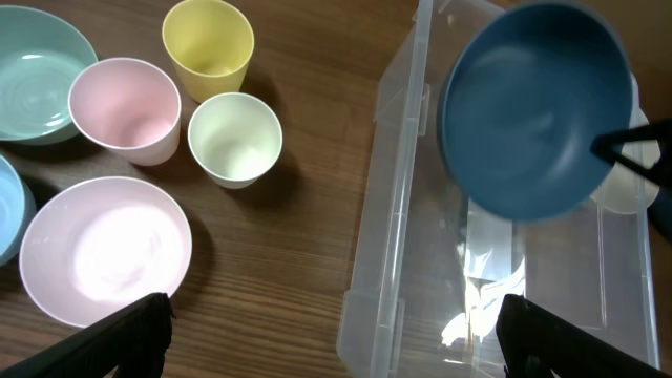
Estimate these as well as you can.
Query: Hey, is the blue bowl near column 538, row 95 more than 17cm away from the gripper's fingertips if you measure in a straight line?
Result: yes
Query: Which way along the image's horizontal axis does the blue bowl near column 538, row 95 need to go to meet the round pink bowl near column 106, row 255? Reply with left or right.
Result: left
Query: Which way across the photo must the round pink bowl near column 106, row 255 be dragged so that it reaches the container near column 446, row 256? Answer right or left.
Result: right
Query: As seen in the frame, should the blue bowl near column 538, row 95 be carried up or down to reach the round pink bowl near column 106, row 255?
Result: down
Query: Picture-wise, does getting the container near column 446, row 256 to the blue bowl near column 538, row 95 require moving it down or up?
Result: up
